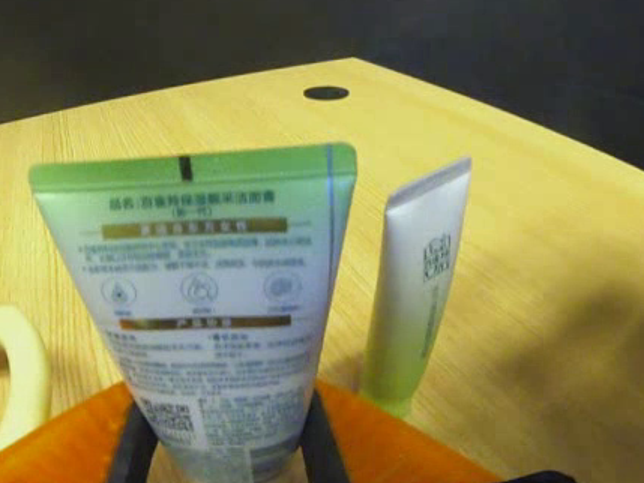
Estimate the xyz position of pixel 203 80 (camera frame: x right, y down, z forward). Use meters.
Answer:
(-0.155, -0.245, 0.594)

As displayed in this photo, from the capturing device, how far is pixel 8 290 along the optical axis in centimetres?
25.4

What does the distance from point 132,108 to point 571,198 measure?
477 millimetres

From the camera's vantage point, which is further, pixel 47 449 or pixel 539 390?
pixel 539 390

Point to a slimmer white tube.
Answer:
[419,282]

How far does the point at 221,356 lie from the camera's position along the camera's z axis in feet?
0.293

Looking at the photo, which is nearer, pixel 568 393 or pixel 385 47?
pixel 568 393

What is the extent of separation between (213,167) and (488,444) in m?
0.184

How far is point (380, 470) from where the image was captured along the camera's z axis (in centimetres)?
9.6

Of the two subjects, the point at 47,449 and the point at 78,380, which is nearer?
the point at 47,449

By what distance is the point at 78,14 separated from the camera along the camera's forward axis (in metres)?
0.443

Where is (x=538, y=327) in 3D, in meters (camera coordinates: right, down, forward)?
(0.116, 0.054, 0.236)

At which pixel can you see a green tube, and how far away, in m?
[209, 306], 0.081 m

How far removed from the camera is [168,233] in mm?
72

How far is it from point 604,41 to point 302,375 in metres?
0.715

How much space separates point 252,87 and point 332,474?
0.554m

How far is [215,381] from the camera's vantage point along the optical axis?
0.094 metres

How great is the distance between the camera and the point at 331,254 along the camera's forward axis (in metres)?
0.081

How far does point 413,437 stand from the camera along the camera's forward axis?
111 mm
